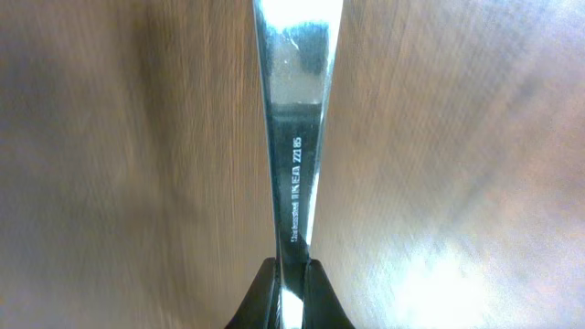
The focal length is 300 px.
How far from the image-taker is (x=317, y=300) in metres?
0.065

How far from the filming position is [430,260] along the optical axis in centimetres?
19.6

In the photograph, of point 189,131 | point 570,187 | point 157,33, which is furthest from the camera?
point 570,187

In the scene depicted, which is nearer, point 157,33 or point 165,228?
point 157,33

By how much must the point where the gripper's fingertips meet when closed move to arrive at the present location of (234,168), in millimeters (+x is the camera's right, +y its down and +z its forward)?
(-29, -32, 62)

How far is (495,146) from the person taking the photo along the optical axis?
0.157 metres

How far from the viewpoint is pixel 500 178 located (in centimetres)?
16.7

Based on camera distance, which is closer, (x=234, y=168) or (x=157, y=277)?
(x=234, y=168)

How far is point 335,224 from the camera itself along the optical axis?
178mm

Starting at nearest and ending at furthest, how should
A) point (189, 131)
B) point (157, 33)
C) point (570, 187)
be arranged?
1. point (157, 33)
2. point (189, 131)
3. point (570, 187)

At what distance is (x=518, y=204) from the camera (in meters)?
0.177

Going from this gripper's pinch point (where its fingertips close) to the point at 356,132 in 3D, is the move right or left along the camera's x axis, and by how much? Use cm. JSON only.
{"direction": "right", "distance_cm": 3.4}

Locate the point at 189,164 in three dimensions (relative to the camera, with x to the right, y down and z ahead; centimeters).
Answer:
(-5.2, 0.1, 15.5)

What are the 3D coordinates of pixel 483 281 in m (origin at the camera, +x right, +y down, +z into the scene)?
(0.137, 0.083, 0.208)

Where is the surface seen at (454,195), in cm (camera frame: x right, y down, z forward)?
(9.6, 1.8, 17.1)

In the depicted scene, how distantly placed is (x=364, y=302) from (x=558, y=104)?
0.167 meters

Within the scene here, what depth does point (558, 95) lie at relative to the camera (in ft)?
0.476

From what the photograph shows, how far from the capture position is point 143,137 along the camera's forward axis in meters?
0.146

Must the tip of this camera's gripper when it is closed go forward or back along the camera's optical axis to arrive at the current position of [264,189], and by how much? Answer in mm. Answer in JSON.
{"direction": "forward", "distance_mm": 69}

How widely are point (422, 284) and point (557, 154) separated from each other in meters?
0.114

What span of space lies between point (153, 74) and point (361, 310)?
206 mm

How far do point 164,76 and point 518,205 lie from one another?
20.9 cm

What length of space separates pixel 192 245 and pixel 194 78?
0.334 feet

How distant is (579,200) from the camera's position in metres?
0.177

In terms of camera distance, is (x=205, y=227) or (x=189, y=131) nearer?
(x=189, y=131)

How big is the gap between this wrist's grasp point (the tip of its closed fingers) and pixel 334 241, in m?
0.095

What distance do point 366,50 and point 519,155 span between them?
4.20 inches
